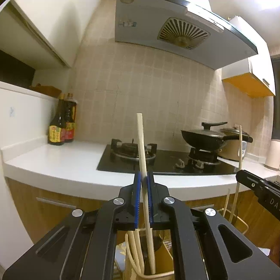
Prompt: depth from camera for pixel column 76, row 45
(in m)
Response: 0.68 meters

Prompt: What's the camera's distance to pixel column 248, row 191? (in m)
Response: 0.46 meters

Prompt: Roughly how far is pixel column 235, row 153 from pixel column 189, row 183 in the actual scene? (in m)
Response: 0.70 meters

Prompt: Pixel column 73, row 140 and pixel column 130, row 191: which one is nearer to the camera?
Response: pixel column 130, row 191

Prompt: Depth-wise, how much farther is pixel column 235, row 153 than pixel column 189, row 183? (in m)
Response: 0.42 meters

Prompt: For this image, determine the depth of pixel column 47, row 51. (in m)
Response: 0.46 meters

